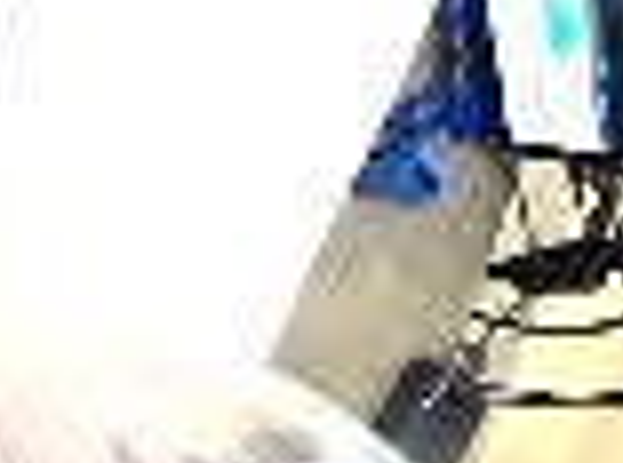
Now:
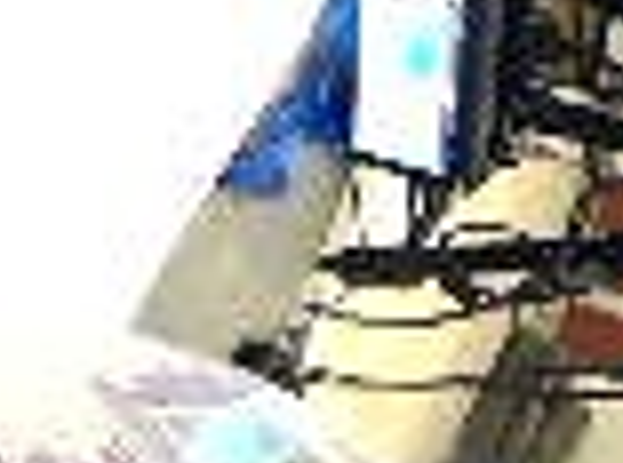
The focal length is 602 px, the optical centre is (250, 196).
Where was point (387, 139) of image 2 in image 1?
[540, 124]
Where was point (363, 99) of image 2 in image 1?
[507, 85]
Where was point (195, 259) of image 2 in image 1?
[342, 276]
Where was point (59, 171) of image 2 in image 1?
[175, 193]
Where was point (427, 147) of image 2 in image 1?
[585, 126]
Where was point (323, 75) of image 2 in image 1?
[458, 65]
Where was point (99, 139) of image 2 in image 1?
[213, 157]
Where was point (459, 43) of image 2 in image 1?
[593, 4]
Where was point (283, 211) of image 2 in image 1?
[438, 217]
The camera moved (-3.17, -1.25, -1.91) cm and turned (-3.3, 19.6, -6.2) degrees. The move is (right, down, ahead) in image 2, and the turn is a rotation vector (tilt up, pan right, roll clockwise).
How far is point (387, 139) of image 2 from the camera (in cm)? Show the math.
In image 1: (540, 124)
Lens distortion: too large to triangulate
Depth ≈ 36.1 cm
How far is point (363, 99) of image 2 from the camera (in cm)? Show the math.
In image 1: (507, 85)
Lens distortion: too large to triangulate
Depth ≈ 36.2 cm
